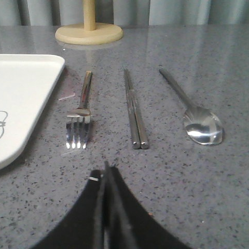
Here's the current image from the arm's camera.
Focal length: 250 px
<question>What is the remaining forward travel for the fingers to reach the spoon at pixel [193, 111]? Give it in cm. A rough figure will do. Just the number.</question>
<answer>16</answer>
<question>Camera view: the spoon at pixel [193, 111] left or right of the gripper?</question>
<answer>right</answer>
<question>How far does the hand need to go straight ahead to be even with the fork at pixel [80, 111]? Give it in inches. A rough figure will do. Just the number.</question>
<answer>5</answer>
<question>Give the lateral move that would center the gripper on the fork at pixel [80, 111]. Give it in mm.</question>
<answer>24 to the left</answer>
